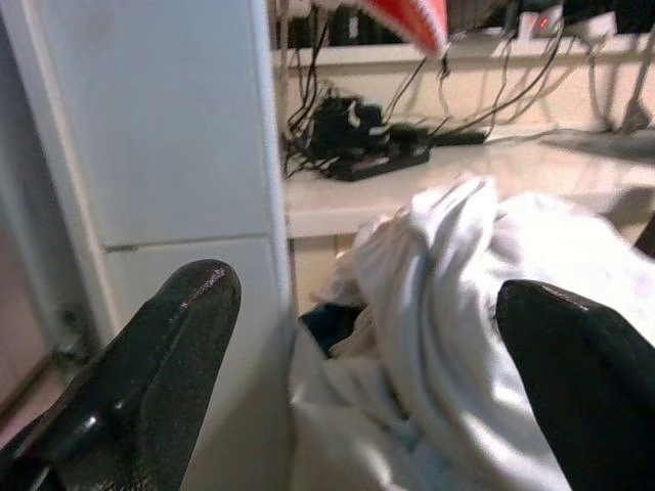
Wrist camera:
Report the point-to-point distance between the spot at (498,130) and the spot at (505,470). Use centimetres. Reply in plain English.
It comes to 96.0 cm.

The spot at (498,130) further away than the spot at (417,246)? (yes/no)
Yes.

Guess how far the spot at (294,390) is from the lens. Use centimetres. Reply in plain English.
Around 27.6 cm.

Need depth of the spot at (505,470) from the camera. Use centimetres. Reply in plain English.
The depth is 18.5 cm.

